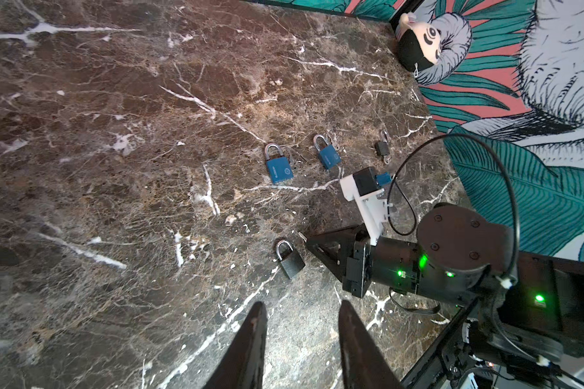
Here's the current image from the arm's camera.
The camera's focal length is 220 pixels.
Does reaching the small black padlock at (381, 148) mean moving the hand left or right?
Right

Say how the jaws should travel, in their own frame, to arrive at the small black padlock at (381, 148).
Right by 0.178 m, down by 0.055 m, forward by 0.400 m

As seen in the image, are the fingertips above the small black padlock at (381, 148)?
No

